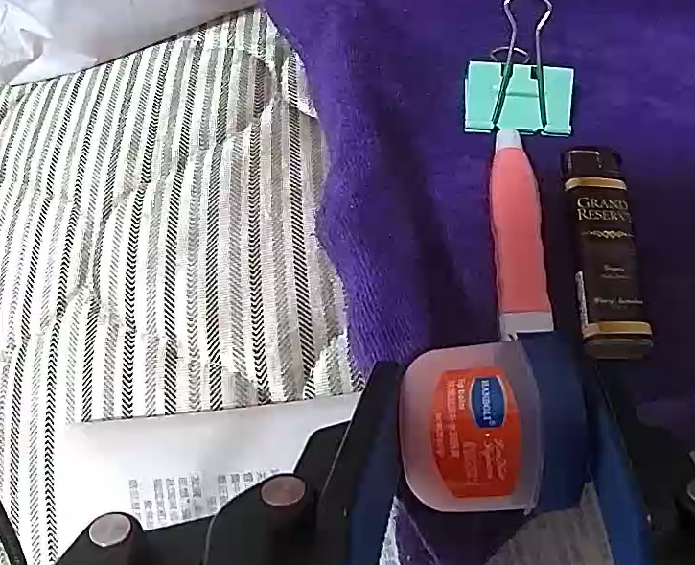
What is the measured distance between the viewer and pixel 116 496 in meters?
0.165

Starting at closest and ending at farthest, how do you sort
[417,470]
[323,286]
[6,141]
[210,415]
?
[417,470] < [210,415] < [323,286] < [6,141]

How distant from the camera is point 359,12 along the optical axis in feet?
0.690

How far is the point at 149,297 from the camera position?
0.659ft

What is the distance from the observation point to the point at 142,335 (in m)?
0.196

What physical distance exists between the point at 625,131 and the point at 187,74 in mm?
195

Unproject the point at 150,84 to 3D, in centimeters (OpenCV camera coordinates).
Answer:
(-9.5, -8.7, 25.2)

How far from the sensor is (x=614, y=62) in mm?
229

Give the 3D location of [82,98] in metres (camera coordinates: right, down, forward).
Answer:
(-0.132, -0.082, 0.253)

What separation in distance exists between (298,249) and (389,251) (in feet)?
0.168

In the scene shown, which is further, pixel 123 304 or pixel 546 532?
pixel 123 304

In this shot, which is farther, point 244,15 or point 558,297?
point 244,15

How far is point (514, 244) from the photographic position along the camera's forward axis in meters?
0.178

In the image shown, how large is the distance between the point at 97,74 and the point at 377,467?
24.7 centimetres

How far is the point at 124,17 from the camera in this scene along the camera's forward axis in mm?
236

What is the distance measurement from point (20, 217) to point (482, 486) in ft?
0.705

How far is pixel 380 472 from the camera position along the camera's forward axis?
0.311ft
